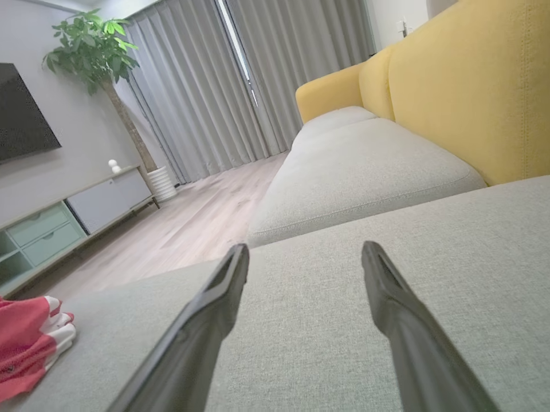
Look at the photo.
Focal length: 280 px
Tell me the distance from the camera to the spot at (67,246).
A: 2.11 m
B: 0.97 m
A: 2.11 m
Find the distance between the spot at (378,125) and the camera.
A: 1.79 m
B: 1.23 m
B: 1.23 m
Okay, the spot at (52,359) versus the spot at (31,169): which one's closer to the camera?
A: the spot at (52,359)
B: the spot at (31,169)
A: the spot at (52,359)
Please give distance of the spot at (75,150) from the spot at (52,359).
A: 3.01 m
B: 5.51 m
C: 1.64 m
A: 3.01 m
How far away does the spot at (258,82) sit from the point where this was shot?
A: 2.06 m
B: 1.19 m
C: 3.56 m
C: 3.56 m
